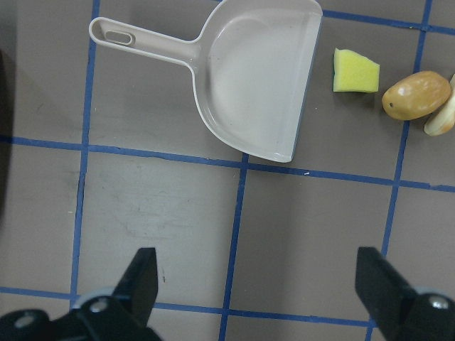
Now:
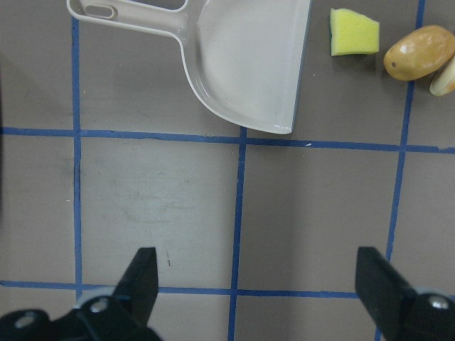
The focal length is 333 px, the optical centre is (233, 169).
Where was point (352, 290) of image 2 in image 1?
[340, 317]
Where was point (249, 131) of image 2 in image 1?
[250, 157]
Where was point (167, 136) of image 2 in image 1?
[171, 156]
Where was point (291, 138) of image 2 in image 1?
[291, 166]
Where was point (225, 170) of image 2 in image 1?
[225, 193]
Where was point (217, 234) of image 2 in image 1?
[213, 254]
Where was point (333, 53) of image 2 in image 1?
[334, 90]
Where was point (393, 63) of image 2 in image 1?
[391, 103]
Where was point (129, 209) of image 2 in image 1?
[129, 224]
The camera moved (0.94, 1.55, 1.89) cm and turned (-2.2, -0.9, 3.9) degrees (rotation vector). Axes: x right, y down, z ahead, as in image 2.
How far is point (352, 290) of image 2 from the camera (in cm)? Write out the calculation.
In image 1: (340, 317)
Lens distortion: small
Corrected for the turn = (340, 317) rotated by (2.2, 0.9, -3.9) degrees = (353, 295)
Shift in y = 295 − 290 = 5 px, too small to triangulate
Depth ≈ 52.5 cm
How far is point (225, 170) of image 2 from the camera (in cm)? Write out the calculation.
In image 1: (225, 193)
Lens distortion: small
Corrected for the turn = (225, 193) rotated by (2.2, 0.9, -3.9) degrees = (231, 180)
Shift in y = 180 − 170 = 10 px
Pixels from centre = 180 − 169 = 11 px
Depth = (focal length × move down − pixels from centre × move ahead) / shift = (333 × 1.55 − 11 × 1.89) / 10 = (516.15 − 20.79) / 10 = 495.36 / 10 = 49.5 cm
